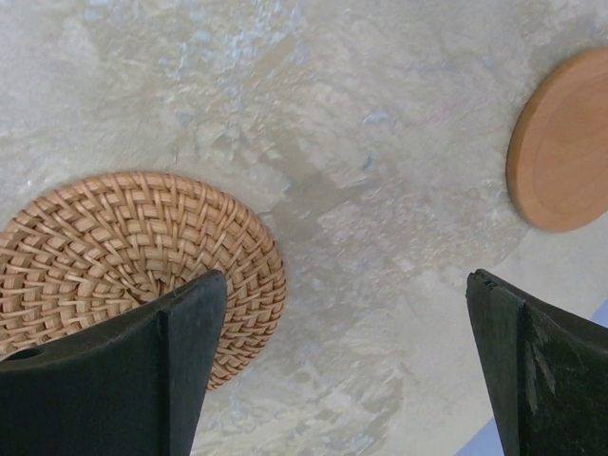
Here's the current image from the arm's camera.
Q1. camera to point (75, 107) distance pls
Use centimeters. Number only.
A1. 12.8

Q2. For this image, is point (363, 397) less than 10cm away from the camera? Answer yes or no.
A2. No

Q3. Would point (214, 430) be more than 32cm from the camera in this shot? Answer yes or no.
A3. No

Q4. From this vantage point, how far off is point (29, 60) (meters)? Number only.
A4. 0.121

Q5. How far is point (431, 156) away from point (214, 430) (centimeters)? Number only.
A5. 16.0

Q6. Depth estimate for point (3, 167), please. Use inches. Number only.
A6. 5.1

